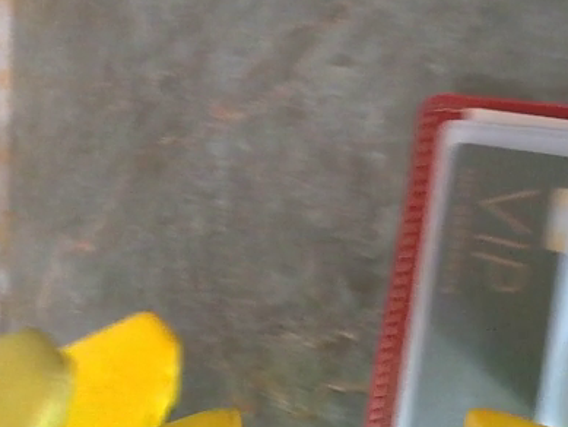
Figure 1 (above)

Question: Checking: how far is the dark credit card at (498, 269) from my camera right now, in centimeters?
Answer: approx. 10.4 cm

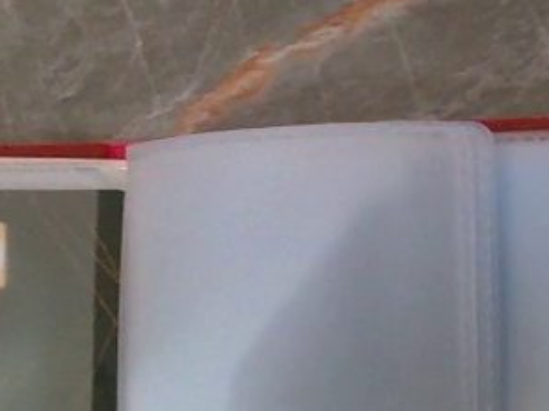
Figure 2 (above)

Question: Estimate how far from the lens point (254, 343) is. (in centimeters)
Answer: approx. 9.9 cm

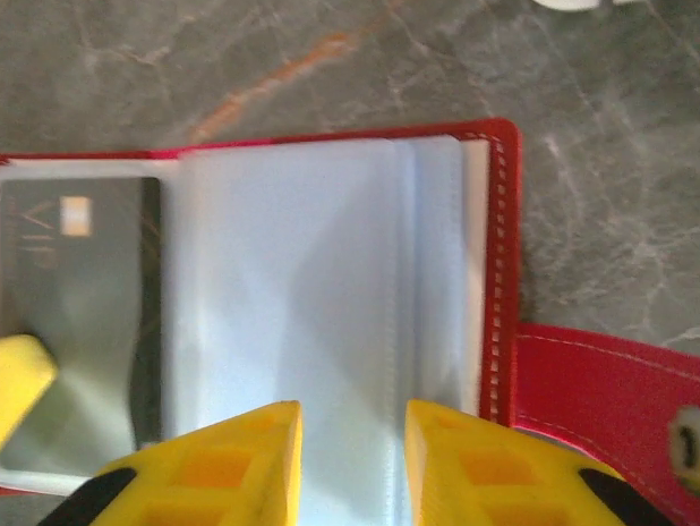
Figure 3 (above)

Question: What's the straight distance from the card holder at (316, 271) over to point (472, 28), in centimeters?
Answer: approx. 6.3 cm

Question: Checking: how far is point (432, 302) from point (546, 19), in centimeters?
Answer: approx. 6.2 cm

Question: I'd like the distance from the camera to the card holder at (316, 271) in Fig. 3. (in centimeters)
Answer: approx. 9.9 cm

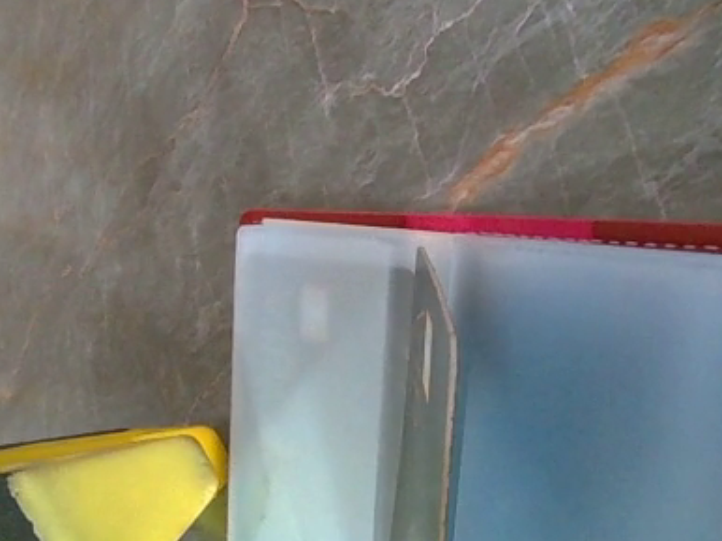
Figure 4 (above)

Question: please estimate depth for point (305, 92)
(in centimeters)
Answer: approx. 18.0 cm

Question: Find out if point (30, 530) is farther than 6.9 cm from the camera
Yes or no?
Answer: yes

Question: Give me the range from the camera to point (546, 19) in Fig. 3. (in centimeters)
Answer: approx. 8.9 cm

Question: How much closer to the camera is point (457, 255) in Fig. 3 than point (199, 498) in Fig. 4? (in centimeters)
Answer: 8.0 cm

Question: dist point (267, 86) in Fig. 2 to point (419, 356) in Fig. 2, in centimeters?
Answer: approx. 5.1 cm

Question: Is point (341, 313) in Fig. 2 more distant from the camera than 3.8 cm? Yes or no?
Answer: yes

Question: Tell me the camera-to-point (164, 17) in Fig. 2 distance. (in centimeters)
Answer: approx. 12.9 cm

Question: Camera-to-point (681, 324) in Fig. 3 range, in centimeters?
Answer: approx. 8.1 cm

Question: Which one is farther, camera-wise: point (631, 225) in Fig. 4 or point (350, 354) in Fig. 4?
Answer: point (350, 354) in Fig. 4

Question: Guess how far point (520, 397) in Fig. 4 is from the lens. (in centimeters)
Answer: approx. 10.8 cm

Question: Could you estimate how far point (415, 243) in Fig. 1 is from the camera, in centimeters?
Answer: approx. 13.1 cm

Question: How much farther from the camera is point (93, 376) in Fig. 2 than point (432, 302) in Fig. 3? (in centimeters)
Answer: 2.8 cm

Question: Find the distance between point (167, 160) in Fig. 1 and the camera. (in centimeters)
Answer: approx. 24.3 cm

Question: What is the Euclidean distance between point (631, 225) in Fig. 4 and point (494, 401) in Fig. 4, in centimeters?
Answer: approx. 3.4 cm

